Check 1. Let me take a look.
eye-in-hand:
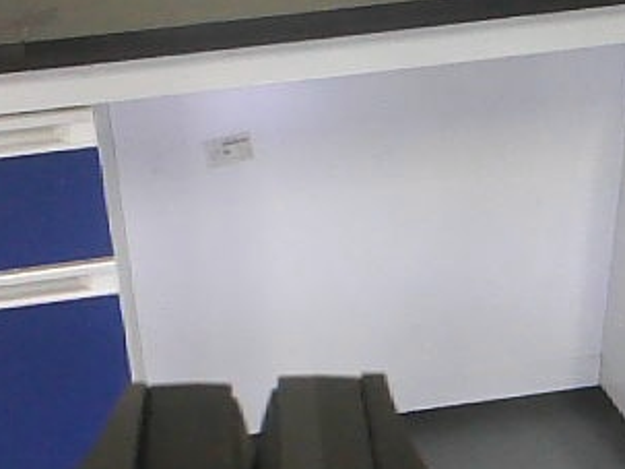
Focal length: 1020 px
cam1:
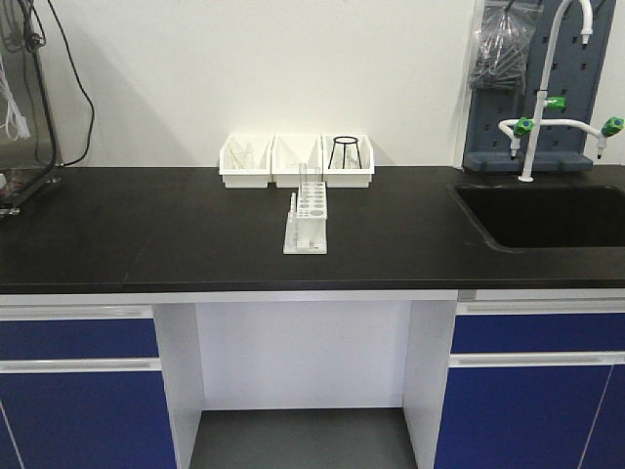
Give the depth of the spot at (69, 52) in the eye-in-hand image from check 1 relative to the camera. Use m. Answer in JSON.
{"estimate_m": 0.78}
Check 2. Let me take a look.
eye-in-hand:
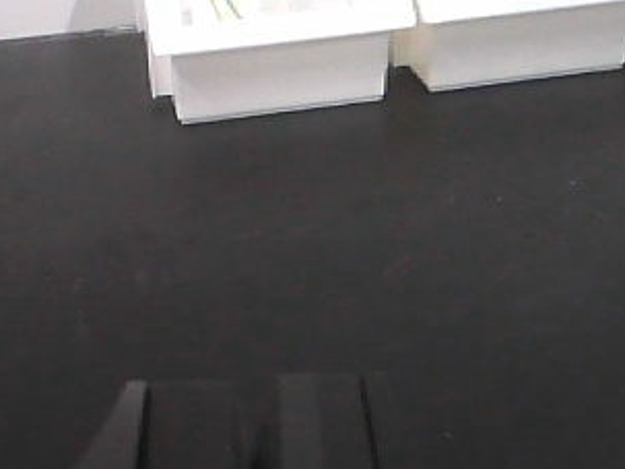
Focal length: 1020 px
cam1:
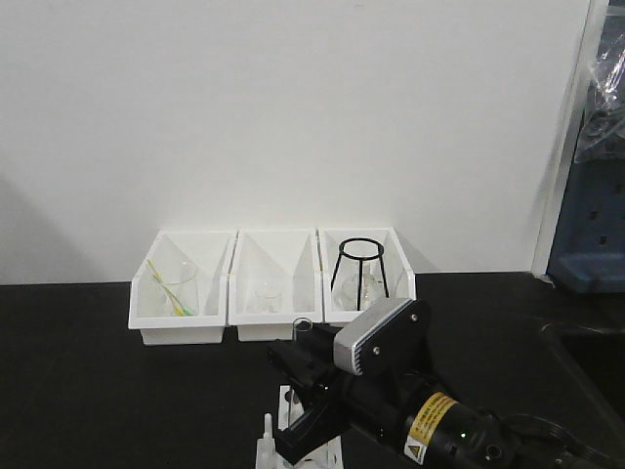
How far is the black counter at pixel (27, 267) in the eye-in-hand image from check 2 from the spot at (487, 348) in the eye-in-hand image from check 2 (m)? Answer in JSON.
{"estimate_m": 0.22}
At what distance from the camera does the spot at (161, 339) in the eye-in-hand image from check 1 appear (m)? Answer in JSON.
{"estimate_m": 1.38}
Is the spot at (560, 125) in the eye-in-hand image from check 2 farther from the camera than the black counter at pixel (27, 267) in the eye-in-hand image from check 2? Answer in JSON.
{"estimate": true}
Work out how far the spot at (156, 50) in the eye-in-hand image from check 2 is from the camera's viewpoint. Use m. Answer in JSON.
{"estimate_m": 0.57}
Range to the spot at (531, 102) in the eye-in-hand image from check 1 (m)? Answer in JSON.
{"estimate_m": 1.32}
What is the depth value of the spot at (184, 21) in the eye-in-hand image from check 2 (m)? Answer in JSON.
{"estimate_m": 0.62}
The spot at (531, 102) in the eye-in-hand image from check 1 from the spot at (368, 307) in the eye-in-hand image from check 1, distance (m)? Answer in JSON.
{"estimate_m": 0.35}
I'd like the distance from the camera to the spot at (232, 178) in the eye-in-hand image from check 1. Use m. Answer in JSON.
{"estimate_m": 1.29}
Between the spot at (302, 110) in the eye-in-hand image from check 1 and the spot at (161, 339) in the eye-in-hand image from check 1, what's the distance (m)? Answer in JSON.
{"estimate_m": 0.38}
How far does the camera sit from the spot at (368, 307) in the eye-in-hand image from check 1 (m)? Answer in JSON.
{"estimate_m": 1.42}
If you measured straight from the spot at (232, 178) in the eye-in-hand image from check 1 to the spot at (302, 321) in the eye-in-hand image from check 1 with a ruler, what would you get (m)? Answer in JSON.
{"estimate_m": 0.24}
